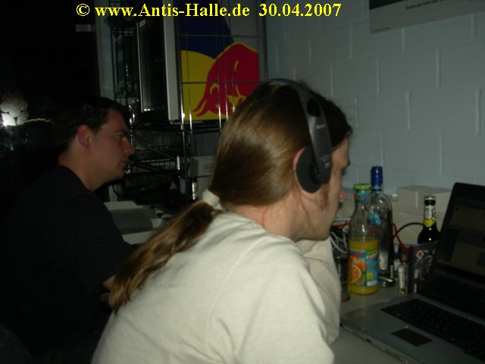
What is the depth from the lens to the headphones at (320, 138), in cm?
79.2
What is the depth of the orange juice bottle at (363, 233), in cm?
132.9
